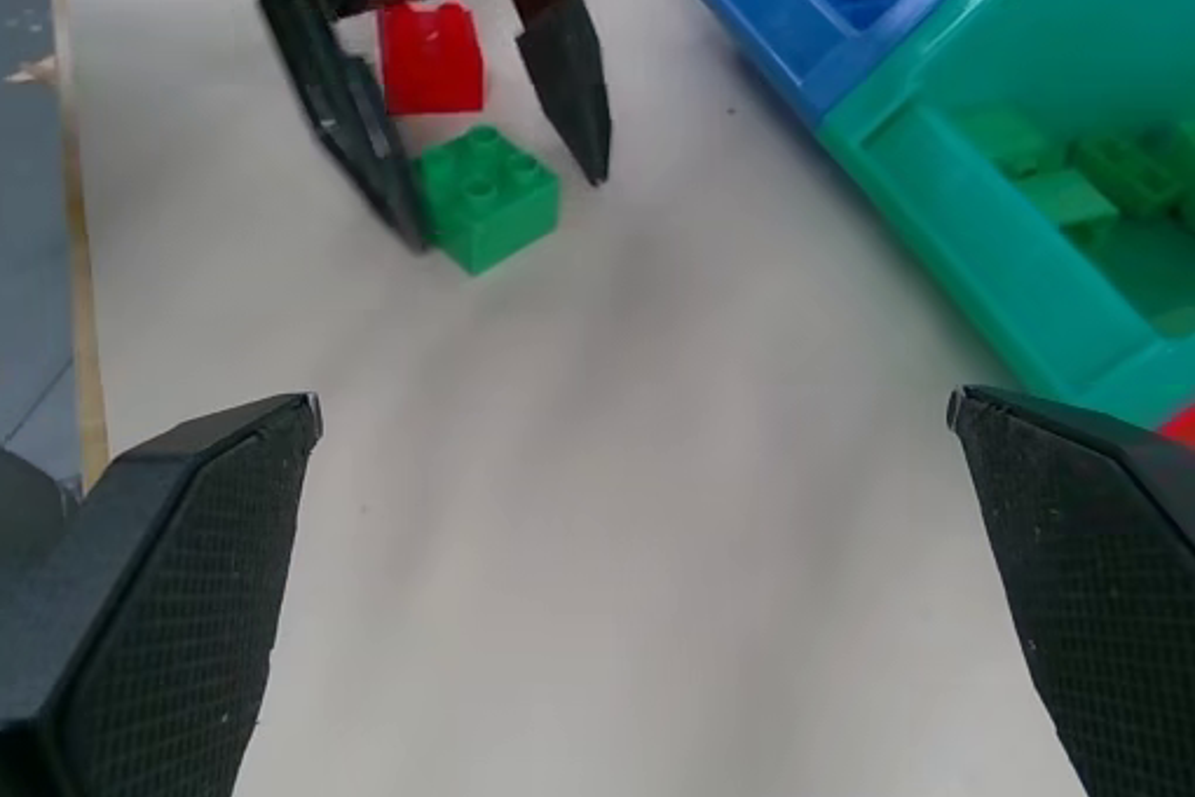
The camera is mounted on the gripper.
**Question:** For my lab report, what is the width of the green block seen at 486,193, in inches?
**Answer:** 1.3 in

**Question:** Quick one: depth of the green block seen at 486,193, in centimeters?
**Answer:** 24.1 cm

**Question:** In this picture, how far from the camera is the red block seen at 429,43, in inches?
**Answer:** 10.8 in

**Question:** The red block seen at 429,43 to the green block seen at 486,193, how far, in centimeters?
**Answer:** 6.4 cm

